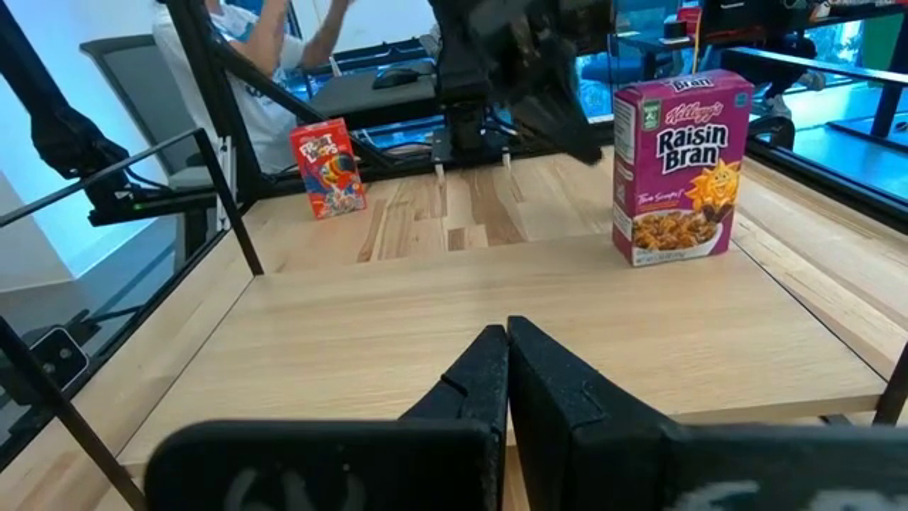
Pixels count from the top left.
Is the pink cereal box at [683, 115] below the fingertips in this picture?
No.
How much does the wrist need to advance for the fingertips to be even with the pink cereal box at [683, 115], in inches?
About 8.1 inches.
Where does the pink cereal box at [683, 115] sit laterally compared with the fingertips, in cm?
Right 12.7 centimeters.
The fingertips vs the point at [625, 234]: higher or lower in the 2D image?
Lower.
